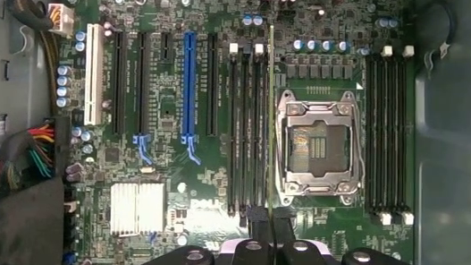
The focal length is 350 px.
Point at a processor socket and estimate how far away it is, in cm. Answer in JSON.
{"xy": [319, 156], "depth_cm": 31.8}
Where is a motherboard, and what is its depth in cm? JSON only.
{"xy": [182, 81], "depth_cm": 31.6}
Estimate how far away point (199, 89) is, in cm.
31.7
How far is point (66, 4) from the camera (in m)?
0.313
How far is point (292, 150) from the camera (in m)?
0.317
